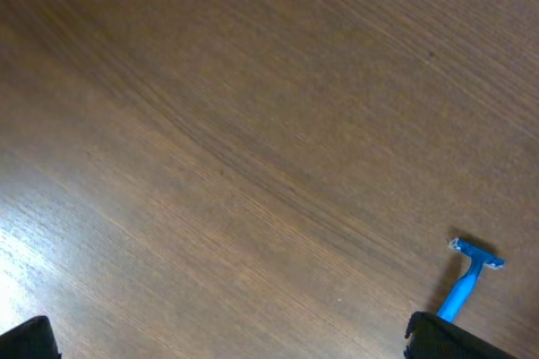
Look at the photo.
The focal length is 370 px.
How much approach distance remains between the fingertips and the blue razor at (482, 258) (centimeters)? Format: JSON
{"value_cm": 18.6}
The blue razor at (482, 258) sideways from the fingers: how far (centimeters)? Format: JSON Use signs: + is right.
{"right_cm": 20.8}
